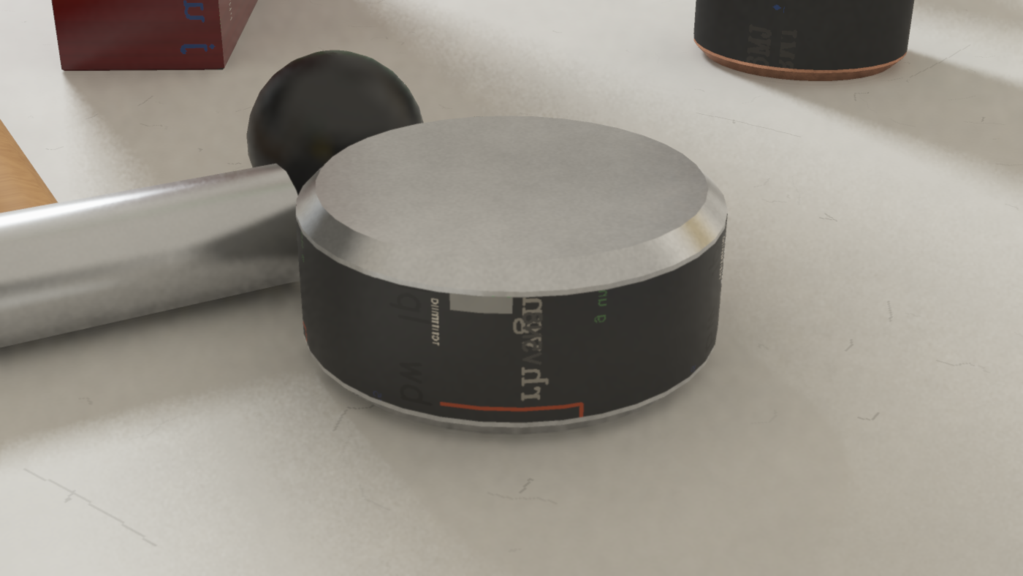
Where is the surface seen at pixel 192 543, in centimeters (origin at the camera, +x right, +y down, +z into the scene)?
(-5.1, 4.1, 21.1)

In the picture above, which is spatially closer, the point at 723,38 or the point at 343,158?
the point at 343,158

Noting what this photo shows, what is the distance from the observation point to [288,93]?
301 millimetres

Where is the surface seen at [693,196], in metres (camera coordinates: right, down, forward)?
(0.035, -0.018, 0.252)

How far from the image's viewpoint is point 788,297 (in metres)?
0.292

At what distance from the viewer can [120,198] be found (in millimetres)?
272

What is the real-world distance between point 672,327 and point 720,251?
20mm

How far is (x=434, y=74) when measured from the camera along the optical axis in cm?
44.1

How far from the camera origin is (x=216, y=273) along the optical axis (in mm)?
276

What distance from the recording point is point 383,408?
0.245m

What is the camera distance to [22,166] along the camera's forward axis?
0.296m

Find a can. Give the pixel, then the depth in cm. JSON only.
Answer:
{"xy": [511, 272], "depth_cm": 22.5}

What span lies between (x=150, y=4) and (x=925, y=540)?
0.317 metres

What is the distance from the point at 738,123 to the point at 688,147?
2.7cm

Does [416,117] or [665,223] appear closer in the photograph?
[665,223]

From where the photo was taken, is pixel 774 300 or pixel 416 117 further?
pixel 416 117

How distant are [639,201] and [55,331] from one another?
0.395 ft

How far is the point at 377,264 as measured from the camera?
0.756ft
